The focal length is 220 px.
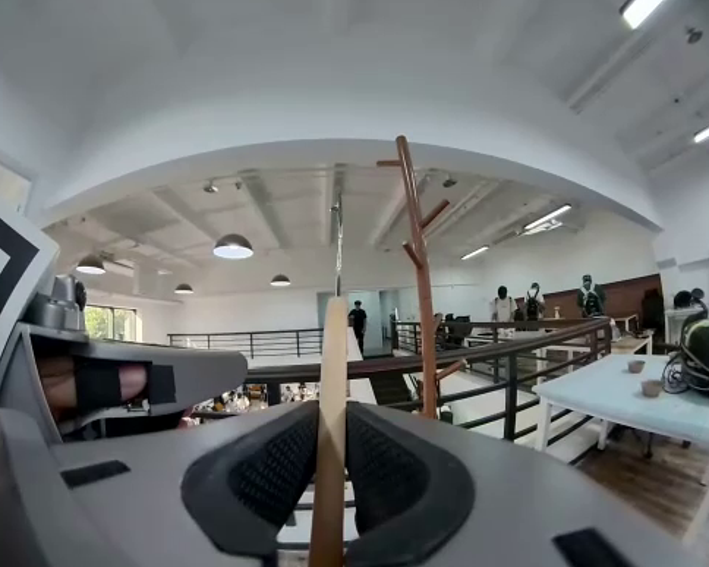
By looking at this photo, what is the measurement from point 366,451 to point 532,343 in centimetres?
151.8

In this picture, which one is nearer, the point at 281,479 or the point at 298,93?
the point at 281,479

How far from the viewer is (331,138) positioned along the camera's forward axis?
3.639 ft

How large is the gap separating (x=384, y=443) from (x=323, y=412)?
38 mm

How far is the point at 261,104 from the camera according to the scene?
1.078 m

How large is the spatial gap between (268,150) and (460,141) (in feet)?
3.901

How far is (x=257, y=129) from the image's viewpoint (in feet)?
3.473

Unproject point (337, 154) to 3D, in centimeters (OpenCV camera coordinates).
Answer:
(-9.1, -77.9, 123.5)

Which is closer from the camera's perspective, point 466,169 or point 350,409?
point 350,409

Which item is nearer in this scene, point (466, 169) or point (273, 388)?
point (273, 388)

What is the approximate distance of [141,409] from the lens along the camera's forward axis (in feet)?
0.220

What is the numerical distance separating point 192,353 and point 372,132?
140.5cm

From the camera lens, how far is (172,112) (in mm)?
1002

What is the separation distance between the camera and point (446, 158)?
1318 millimetres

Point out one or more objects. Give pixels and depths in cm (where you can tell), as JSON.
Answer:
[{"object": "coat rack", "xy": [424, 289], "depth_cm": 56.2}, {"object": "hanger", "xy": [331, 479]}]

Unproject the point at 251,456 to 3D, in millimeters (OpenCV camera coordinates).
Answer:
(-31, 54, 53)

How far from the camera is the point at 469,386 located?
9.995 feet

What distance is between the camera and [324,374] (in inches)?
4.30
